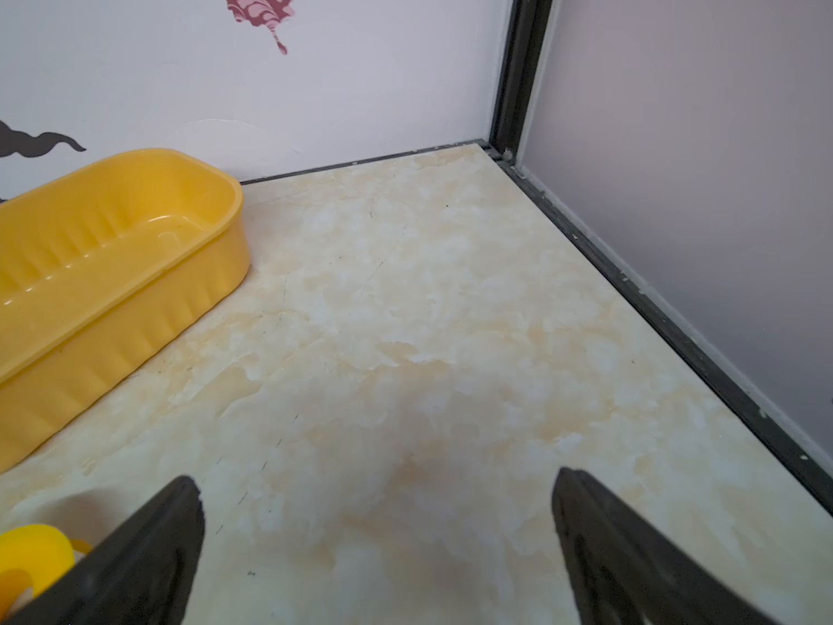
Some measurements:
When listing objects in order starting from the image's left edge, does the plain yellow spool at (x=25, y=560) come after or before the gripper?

before

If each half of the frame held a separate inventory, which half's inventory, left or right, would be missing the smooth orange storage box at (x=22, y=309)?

right

